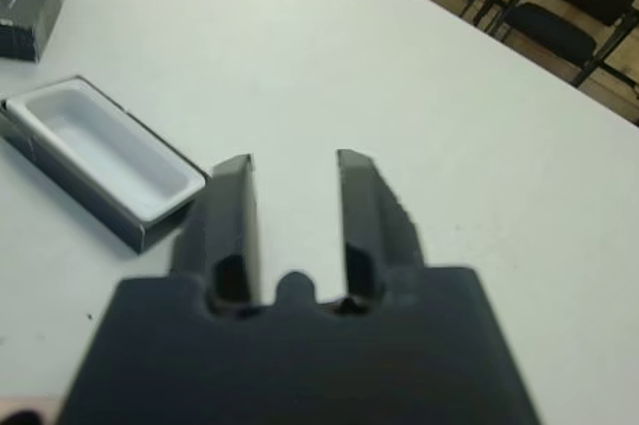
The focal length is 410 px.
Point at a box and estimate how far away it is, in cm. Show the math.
Location: (102, 149)
Edge pixels: (63, 188), (126, 113)
Size in pixels = √((126 - 63)² + (188 - 113)²) = 98 px
Physical size ≈ 5.0 cm
Distance from the camera = focal length × physical size / size in pixels = 410 × 5.0 / 98 = 20.9 cm
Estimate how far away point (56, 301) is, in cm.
16.8
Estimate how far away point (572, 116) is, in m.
0.487
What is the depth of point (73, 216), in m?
0.196
